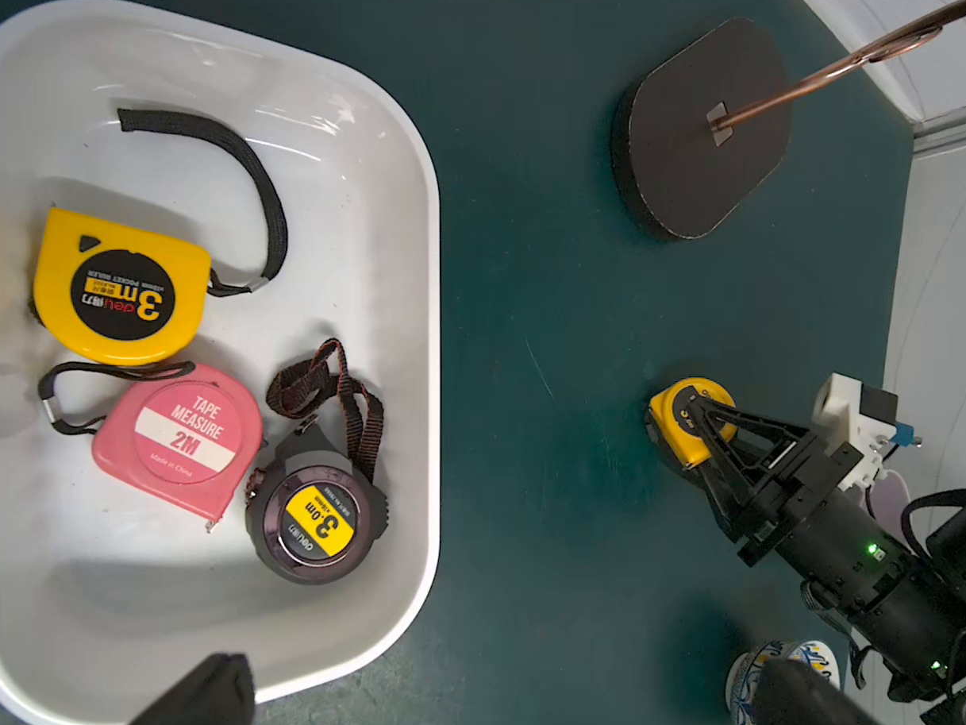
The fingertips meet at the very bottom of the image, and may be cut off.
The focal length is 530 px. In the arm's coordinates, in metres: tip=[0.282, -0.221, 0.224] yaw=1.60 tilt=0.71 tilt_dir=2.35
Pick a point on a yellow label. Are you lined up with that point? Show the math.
Yellow label: at (316, 514)
Where the gripper would land if it went straight down: (300, 505)
Gap right in the picture ≈ 0.007 m
Gap up in the picture ≈ -0.005 m
Picture right, in the arm's axes = (cos(yaw), sin(yaw)) = (cos(1.60), sin(1.60)) = (-0.029, 1.000)
Picture up, in the arm's axes = (-sin(yaw), cos(yaw)) = (-1.000, -0.029)
Move = gap right · picture right + gap up · picture up = 0.007 · (-0.029, 1.000) + (-0.005) · (-1.000, -0.029) = (0.005, 0.007) m
Target = tip + move = (0.282, -0.221) + (0.005, 0.007) = (0.287, -0.214) m
Length of the move = √(0.005² + 0.007²) = 0.009 m
Lined up (within 0.02 m)? 0.009 < 0.02, so yes
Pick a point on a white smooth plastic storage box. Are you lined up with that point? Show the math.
White smooth plastic storage box: at (104, 593)
Where the gripper would land if it went straight down: (300, 505)
Gap right in the picture ≈ -0.075 m
Gap up in the picture ≈ -0.035 m
Picture right, in the arm's axes = (cos(yaw), sin(yaw)) = (cos(1.60), sin(1.60)) = (-0.029, 1.000)
Picture up, in the arm's axes = (-sin(yaw), cos(yaw)) = (-1.000, -0.029)
Move = gap right · picture right + gap up · picture up = -0.075 · (-0.029, 1.000) + (-0.035) · (-1.000, -0.029) = (0.037, -0.074) m
Target = tip + move = (0.282, -0.221) + (0.037, -0.074) = (0.319, -0.295) m
Length of the move = √(0.037² + (-0.074)²) = 0.083 m
Lined up (within 0.02 m)? 0.083 ≥ 0.02, so no
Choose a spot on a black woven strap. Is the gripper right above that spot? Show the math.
Black woven strap: at (140, 120)
Where the gripper would land if it went straight down: (300, 505)
Gap right in the picture ≈ -0.060 m
Gap up in the picture ≈ 0.158 m
Picture right, in the arm's axes = (cos(yaw), sin(yaw)) = (cos(1.60), sin(1.60)) = (-0.029, 1.000)
Picture up, in the arm's axes = (-sin(yaw), cos(yaw)) = (-1.000, -0.029)
Move = gap right · picture right + gap up · picture up = -0.060 · (-0.029, 1.000) + 0.158 · (-1.000, -0.029) = (-0.156, -0.065) m
Target = tip + move = (0.282, -0.221) + (-0.156, -0.065) = (0.126, -0.286) m
Length of the move = √((-0.156)² + (-0.065)²) = 0.169 m
Lined up (within 0.02 m)? 0.169 ≥ 0.02, so no
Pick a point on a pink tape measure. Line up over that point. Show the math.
Pink tape measure: at (178, 437)
Where the gripper would land if it went straight down: (300, 505)
Gap right in the picture ≈ -0.047 m
Gap up in the picture ≈ 0.030 m
Picture right, in the arm's axes = (cos(yaw), sin(yaw)) = (cos(1.60), sin(1.60)) = (-0.029, 1.000)
Picture up, in the arm's axes = (-sin(yaw), cos(yaw)) = (-1.000, -0.029)
Move = gap right · picture right + gap up · picture up = -0.047 · (-0.029, 1.000) + 0.030 · (-1.000, -0.029) = (-0.029, -0.048) m
Target = tip + move = (0.282, -0.221) + (-0.029, -0.048) = (0.253, -0.269) m
Length of the move = √((-0.029)² + (-0.048)²) = 0.056 m
Already lined up (within 0.02 m)? 0.056 ≥ 0.02, so no
